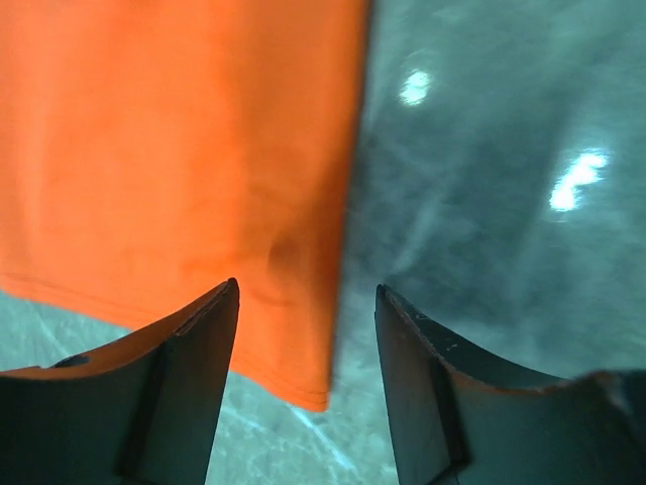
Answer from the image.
Along the tool axis, the orange t-shirt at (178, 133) sits beyond the tool tip by 5 cm.
Compared with the jaws, the orange t-shirt is off to the left.
